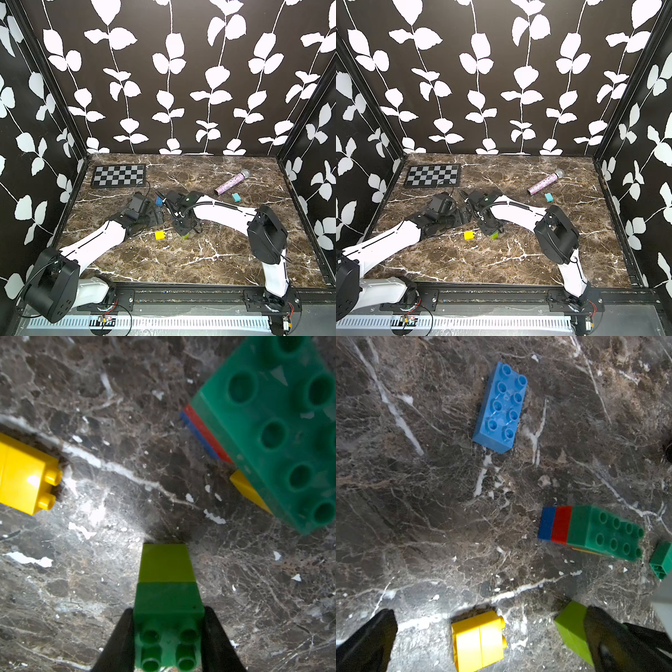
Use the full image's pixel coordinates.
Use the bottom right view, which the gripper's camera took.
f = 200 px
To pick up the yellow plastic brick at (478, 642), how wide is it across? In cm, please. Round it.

From the image, the width of the yellow plastic brick at (478, 642) is estimated at 4 centimeters.

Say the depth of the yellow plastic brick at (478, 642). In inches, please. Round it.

In this image, the depth of the yellow plastic brick at (478, 642) is roughly 6 inches.

